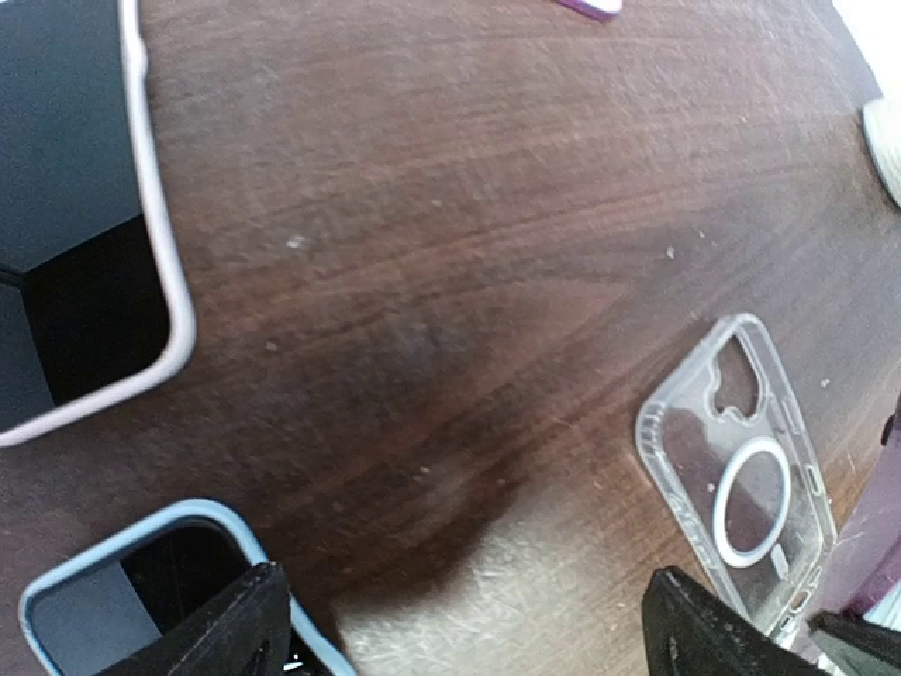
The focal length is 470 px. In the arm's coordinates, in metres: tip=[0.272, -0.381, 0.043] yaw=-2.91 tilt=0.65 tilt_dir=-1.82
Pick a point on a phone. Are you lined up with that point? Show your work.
Phone: pixel (95, 303)
Where the gripper would land, going straight down: (429, 557)
Gap right in the picture ~ -0.090 m
Gap up in the picture ~ 0.064 m
Picture right, in the arm's axes = (cos(yaw), sin(yaw)) = (cos(-2.91), sin(-2.91)) = (-0.973, -0.230)
Picture up, in the arm's axes = (-sin(yaw), cos(yaw)) = (0.230, -0.973)
Move = gap right * picture right + gap up * picture up = -0.090 * (-0.973, -0.230) + 0.064 * (0.230, -0.973) = (0.102, -0.042) m
Goal = tip + move = (0.272, -0.381) + (0.102, -0.042) = (0.374, -0.423) m
Length of the move = sqrt(0.102**2 + (-0.042)**2) = 0.110 m
Lined up (within 0.02 m)? 0.110 >= 0.02, so no
